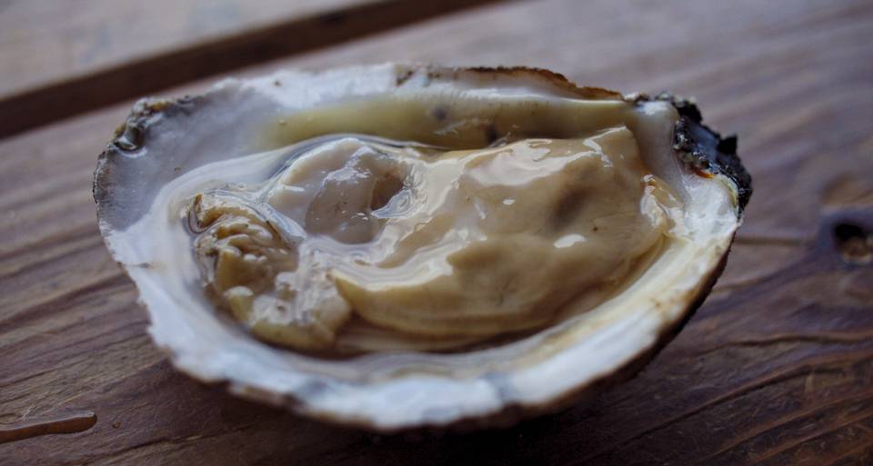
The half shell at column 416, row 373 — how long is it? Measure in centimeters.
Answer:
8.4 cm.
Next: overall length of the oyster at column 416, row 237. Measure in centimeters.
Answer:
8.6 cm.
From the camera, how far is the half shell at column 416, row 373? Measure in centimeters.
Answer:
15.4 cm.
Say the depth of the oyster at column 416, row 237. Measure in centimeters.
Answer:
16.8 cm.
